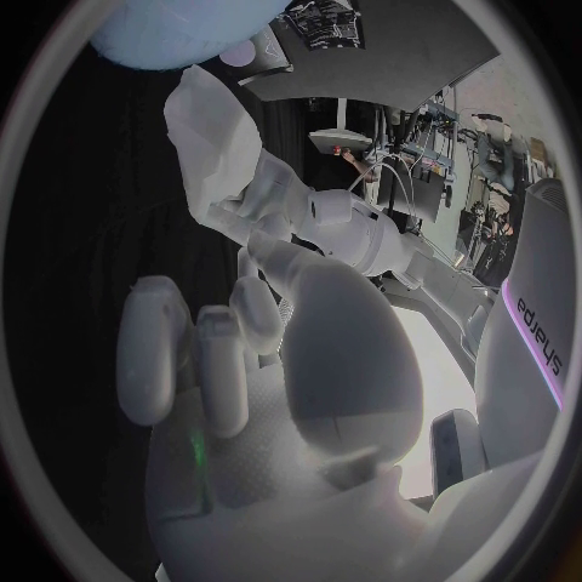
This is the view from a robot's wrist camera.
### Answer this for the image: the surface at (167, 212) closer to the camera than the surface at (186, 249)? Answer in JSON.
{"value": true}

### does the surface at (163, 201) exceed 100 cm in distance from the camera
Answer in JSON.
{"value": false}

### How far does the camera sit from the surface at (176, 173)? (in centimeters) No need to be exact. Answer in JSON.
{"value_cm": 53}

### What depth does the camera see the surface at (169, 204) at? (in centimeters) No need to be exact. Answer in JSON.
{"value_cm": 54}

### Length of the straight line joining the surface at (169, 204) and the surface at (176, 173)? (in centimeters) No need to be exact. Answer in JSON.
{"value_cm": 11}

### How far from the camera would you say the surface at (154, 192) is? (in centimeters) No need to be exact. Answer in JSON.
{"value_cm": 46}

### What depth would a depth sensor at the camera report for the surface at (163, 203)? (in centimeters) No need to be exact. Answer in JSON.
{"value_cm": 51}

